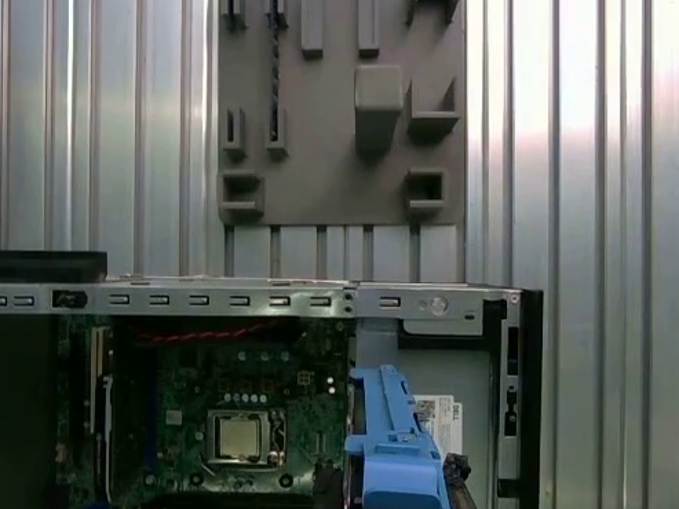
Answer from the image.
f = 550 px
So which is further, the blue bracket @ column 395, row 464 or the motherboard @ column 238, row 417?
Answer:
The motherboard.
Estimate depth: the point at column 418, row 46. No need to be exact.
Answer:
460 millimeters.
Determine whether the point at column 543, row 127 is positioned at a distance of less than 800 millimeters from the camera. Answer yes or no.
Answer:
Yes.
